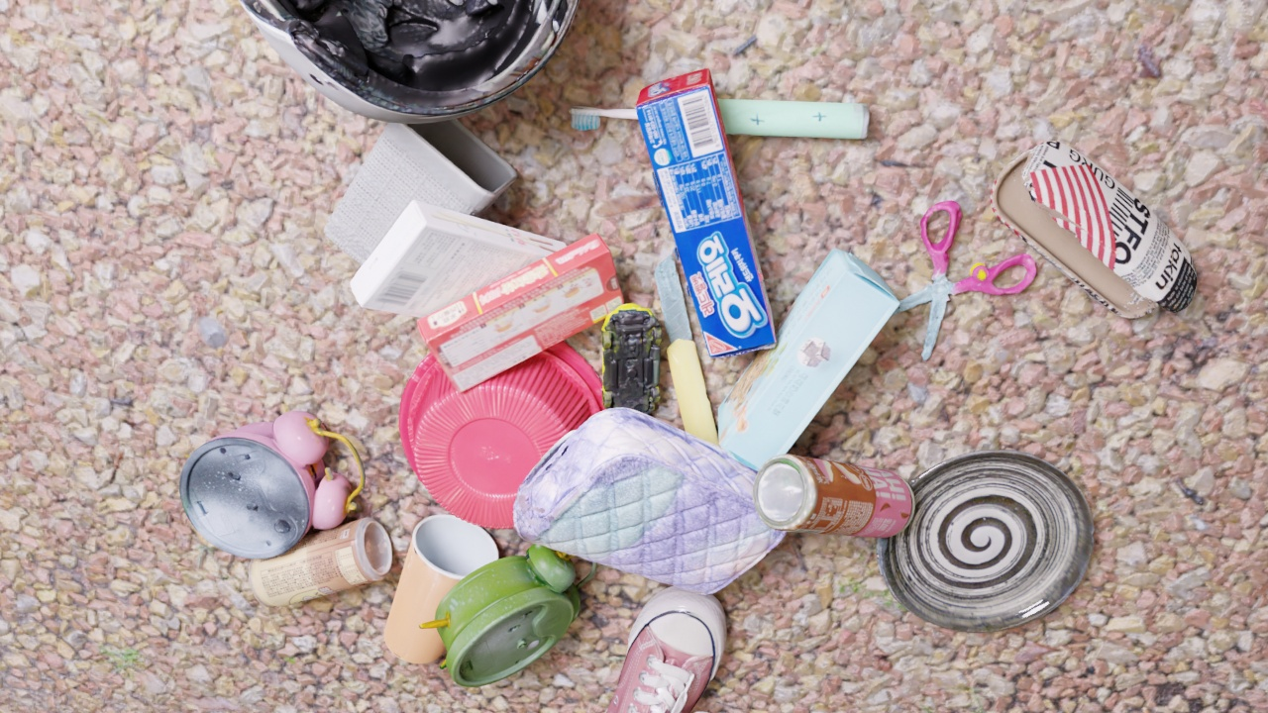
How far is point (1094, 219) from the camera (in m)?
0.643
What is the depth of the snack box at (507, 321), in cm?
70.0
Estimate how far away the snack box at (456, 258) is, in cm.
67.8
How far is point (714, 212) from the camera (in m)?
0.648
